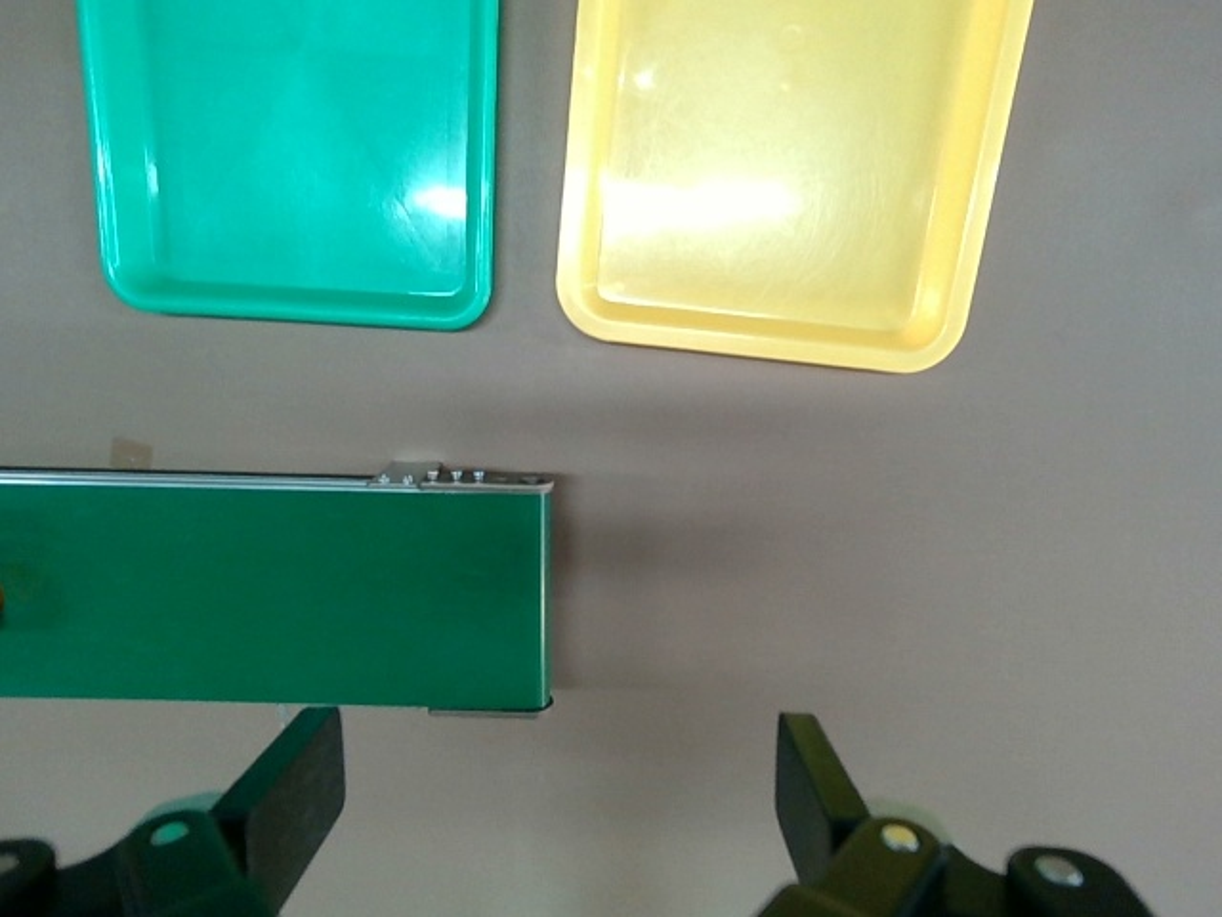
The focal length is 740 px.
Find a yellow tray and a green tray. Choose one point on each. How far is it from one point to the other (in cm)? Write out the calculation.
Yellow tray: pixel (783, 170), depth ~ 48.0 cm
Green tray: pixel (294, 151), depth ~ 48.1 cm
Gap across the image ~ 32.0 cm
Depth gap = 48.1 - 48.0 = 0.1 cm
Distance = sqrt(gap across the image**2 + depth gap**2) = sqrt(32.0**2 + 0.1**2) = 32.0 cm
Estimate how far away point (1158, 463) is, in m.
0.519
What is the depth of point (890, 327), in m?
0.501
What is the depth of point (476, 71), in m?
0.461
